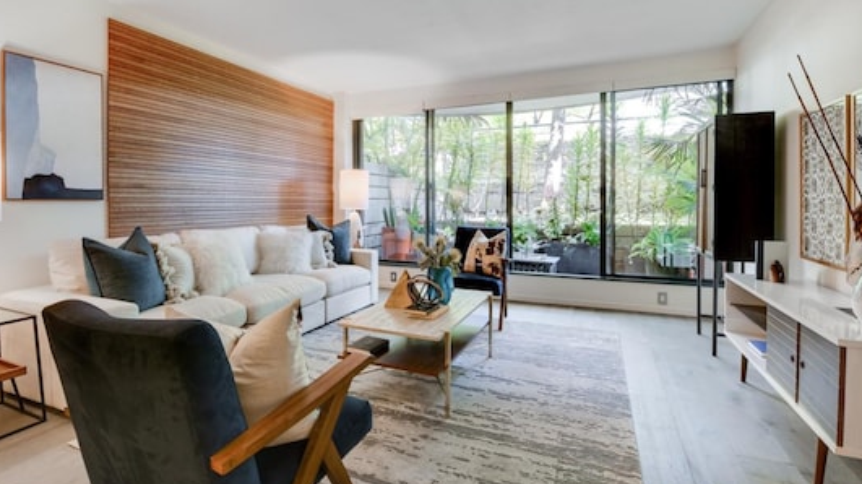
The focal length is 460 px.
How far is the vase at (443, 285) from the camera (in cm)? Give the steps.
Endpoints: (444, 266), (444, 304)
Real span ≈ 25.6 cm
Span in pixels = 304 - 266 = 38 px
Distance = focal length * real span / span in pixels = 460 * 25.6 / 38 = 309.9 cm
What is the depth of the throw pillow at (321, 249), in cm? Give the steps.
Endpoints: (319, 230), (324, 268)
Real span ≈ 36.3 cm
Span in pixels = sqrt((324 - 319)^2 + (268 - 230)^2) = 38 px
Distance = focal length * real span / span in pixels = 460 * 36.3 / 38 = 439.4 cm
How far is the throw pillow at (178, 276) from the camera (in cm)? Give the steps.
Endpoints: (170, 244), (185, 300)
Real span ≈ 36.5 cm
Span in pixels = sqrt((185 - 170)^2 + (300 - 244)^2) = 58 px
Distance = focal length * real span / span in pixels = 460 * 36.5 / 58 = 289.5 cm
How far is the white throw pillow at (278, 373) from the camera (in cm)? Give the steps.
Endpoints: (264, 318), (286, 443)
Real span ≈ 34.5 cm
Span in pixels = sqrt((286 - 264)^2 + (443 - 318)^2) = 127 px
Distance = focal length * real span / span in pixels = 460 * 34.5 / 127 = 125.0 cm
